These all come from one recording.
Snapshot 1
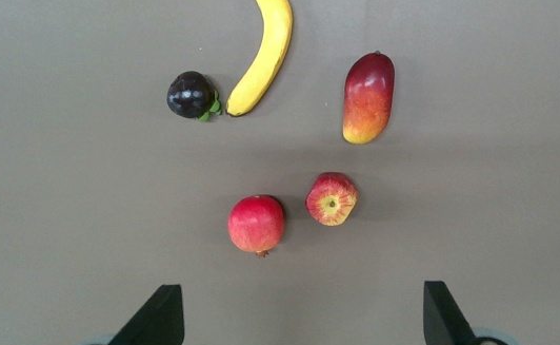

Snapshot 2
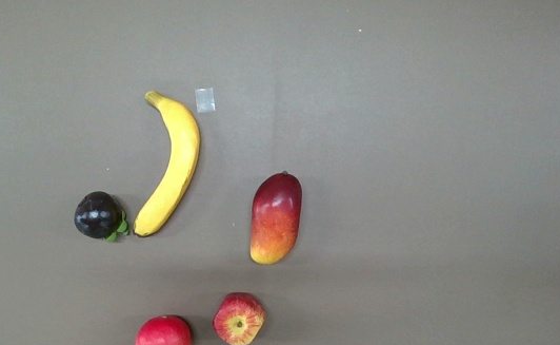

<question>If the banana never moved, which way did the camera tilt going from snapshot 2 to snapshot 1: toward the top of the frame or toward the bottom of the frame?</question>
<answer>toward the bottom of the frame</answer>
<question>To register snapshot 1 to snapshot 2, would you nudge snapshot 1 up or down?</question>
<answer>down</answer>
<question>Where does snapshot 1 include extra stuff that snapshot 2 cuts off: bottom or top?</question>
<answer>bottom</answer>
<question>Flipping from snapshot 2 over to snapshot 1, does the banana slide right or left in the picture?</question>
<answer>right</answer>
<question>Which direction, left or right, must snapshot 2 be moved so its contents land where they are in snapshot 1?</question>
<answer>right</answer>
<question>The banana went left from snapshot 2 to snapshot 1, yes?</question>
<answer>no</answer>
